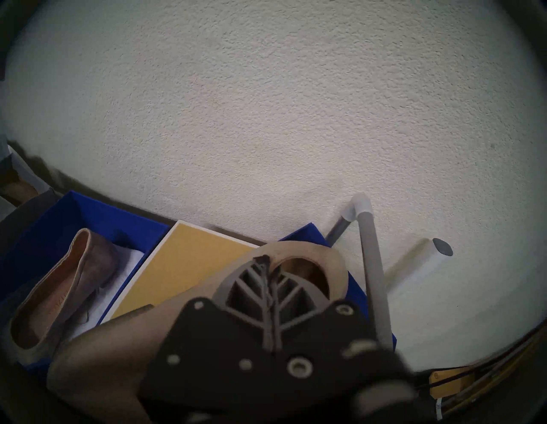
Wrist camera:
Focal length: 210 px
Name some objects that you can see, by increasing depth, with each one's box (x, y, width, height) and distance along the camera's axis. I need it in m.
1. white tissue paper: [61, 245, 83, 98], 0.206 m
2. yellow box: [103, 221, 154, 101], 0.213 m
3. white tube: [386, 238, 67, 58], 0.223 m

